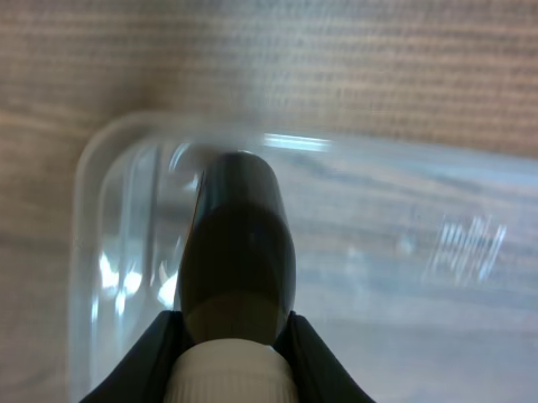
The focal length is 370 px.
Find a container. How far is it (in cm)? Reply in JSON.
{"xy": [438, 230], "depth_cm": 21.7}
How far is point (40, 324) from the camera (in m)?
0.216
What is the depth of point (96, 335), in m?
0.221
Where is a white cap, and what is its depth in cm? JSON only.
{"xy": [230, 369], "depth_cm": 6.6}
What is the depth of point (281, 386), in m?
0.066
